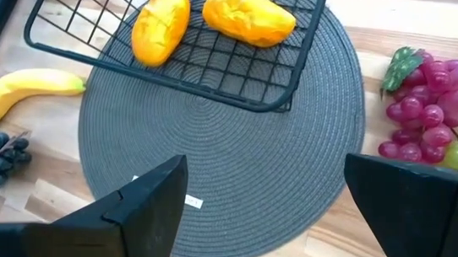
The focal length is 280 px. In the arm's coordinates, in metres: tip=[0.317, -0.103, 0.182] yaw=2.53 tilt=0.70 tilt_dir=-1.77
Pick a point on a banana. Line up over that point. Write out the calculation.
Banana: pixel (25, 83)
Spot straight below the gripper: (312, 184)
Gap right in the image: about -0.392 m
Gap up in the image: about 0.141 m
Image right, in the arm's axes = (cos(yaw), sin(yaw)) = (cos(2.53), sin(2.53)) = (-0.819, 0.574)
Image up, in the arm's axes = (-sin(yaw), cos(yaw)) = (-0.574, -0.819)
Move = gap right * image right + gap up * image up = -0.392 * (-0.819, 0.574) + 0.141 * (-0.574, -0.819) = (0.240, -0.340) m
Goal = tip + move = (0.317, -0.103) + (0.240, -0.340) = (0.557, -0.443) m
Distance to move = sqrt(0.240^2 + (-0.340)^2) = 0.416 m
Lined up before the move (within 0.02 m)? 0.416 >= 0.02, so no
